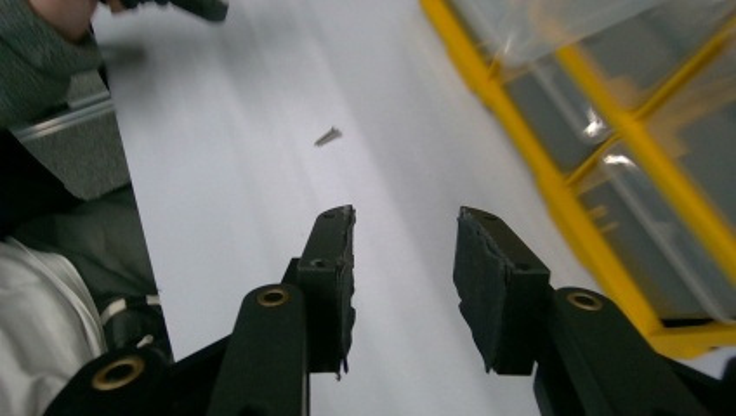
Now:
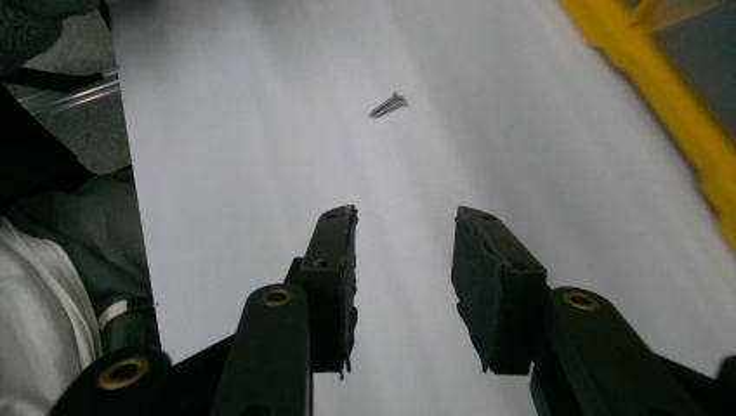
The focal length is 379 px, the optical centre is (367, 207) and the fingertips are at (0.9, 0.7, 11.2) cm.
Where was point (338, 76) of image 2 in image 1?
[291, 113]
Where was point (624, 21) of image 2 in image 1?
[485, 76]
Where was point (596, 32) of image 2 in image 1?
[471, 81]
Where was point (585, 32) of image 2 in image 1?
[466, 80]
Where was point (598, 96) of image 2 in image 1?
[475, 126]
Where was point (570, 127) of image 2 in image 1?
[457, 149]
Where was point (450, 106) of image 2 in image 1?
[373, 136]
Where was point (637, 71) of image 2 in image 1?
[498, 110]
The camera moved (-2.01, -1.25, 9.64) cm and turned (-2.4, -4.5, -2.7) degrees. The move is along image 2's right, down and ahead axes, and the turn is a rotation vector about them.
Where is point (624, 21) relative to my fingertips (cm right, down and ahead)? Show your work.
In image 1: (485, 76)
Lens distortion: small
Without the rotation = (485, 76) rotated by (2.4, 4.5, 2.7) degrees = (527, 61)
Shift in x = 527 − 624 = -97 px
Pixels from centre = 527 − 367 = 160 px
Depth = (focal length × move right − pixels from centre × move ahead) ÷ shift = (379 × (-2.01) − 160 × 9.64) ÷ (-97) = (-761.79 − 1542.4) ÷ (-97) = -2304.19 ÷ (-97) = 23.8 cm
Right of the camera ≈ 16.3 cm
Down from the camera ≈ -11.8 cm
From the fingertips = (right, down, depth) − fingertips = (16.3, -11.8, 23.8) − (0.9, 0.7, 11.2) = (15.4, -12.5, 12.6) cm
If I closed now, would that point be between the fingertips? no
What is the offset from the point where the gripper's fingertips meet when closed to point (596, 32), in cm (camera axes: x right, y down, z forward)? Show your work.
In image 1: (471, 81)
Lens distortion: small
Without the rotation = (471, 81) rotated by (2.4, 4.5, 2.7) degrees = (512, 66)
Shift in x = 512 − 596 = -84 px
Pixels from centre = 512 − 367 = 145 px
Depth = (focal length × move right − pixels from centre × move ahead) ÷ shift = (379 × (-2.01) − 145 × 9.64) ÷ (-84) = (-761.79 − 1397.8) ÷ (-84) = -2159.59 ÷ (-84) = 25.7 cm
Right of the camera ≈ 15.7 cm
Down from the camera ≈ -12.1 cm
From the fingertips = (right, down, depth) − fingertips = (15.7, -12.1, 25.7) − (0.9, 0.7, 11.2) = (14.8, -12.8, 14.5) cm
If I closed now, would that point be between the fingertips? no
